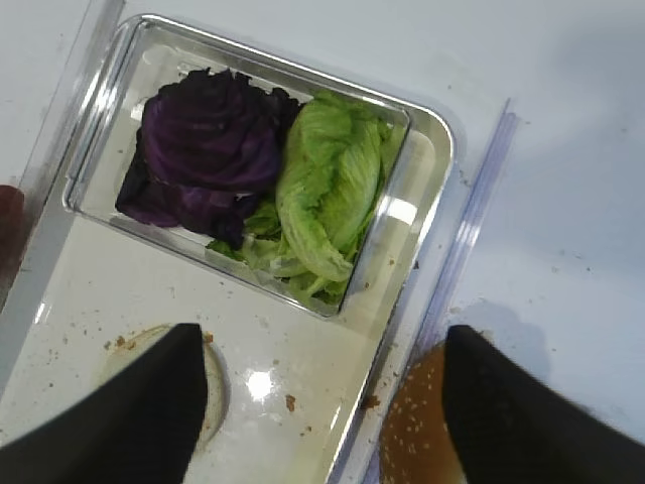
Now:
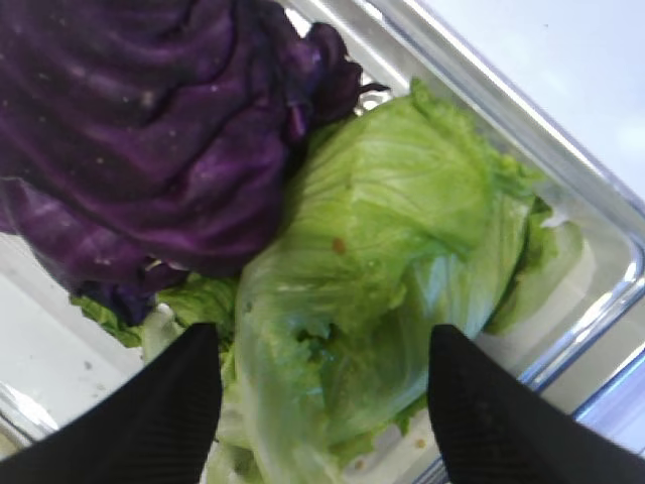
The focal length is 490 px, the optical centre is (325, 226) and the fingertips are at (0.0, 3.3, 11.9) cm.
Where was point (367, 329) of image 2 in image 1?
[330, 189]
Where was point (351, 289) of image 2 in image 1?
[316, 174]
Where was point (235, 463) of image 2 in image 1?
[300, 286]
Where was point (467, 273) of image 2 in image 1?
[362, 156]
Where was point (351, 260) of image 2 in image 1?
[311, 161]
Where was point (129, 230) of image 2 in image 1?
[225, 182]
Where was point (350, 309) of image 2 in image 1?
[319, 183]
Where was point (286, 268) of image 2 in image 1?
[290, 179]
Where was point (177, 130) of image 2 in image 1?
[233, 134]
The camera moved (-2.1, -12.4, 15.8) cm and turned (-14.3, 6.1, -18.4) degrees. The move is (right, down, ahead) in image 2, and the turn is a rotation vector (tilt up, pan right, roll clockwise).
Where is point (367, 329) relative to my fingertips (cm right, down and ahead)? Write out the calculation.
In image 1: (330, 189)
Lens distortion: small
Corrected for the turn = (330, 189) rotated by (14.3, -6.1, 18.4) degrees = (310, 58)
Parallax in y = 58 - 329 = -271 px
Pixels from centre = 58 - 226 = -168 px
Depth = (focal length × move down - pixels from centre × move ahead) / parallax = (490 × (-12.4) - (-168) × 15.8) / (-271) = (-6076 - (-2654.4)) / (-271) = -3421.6 / (-271) = 12.6 cm
Right of the camera = (x - centre x) × depth / focal length = (367 - 325) × 12.6 / 490 = 1.1 cm
Down from the camera = (y - centre y) × depth / focal length = (329 - 226) × 12.6 / 490 = 2.6 cm
From the fingertips = (right, down, depth) - fingertips = (1.1, 2.6, 12.6) - (0.0, 3.3, 11.9) = (1.1, -0.7, 0.7) cm
Is that point where the fingertips would close? maybe
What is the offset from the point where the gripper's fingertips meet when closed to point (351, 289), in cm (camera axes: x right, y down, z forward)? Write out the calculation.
In image 1: (316, 174)
Lens distortion: small
Corrected for the turn = (316, 174) rotated by (14.3, -6.1, 18.4) degrees = (301, 37)
Parallax in y = 37 - 289 = -252 px
Pixels from centre = 37 - 226 = -189 px
Depth = (focal length × move down - pixels from centre × move ahead) / parallax = (490 × (-12.4) - (-189) × 15.8) / (-252) = (-6076 - (-2986.2)) / (-252) = -3089.8 / (-252) = 12.3 cm
Right of the camera = (x - centre x) × depth / focal length = (351 - 325) × 12.3 / 490 = 0.7 cm
Down from the camera = (y - centre y) × depth / focal length = (289 - 226) × 12.3 / 490 = 1.6 cm
From the fingertips = (right, down, depth) - fingertips = (0.7, 1.6, 12.3) - (0.0, 3.3, 11.9) = (0.7, -1.7, 0.4) cm
Is that point where the fingertips would close? maybe
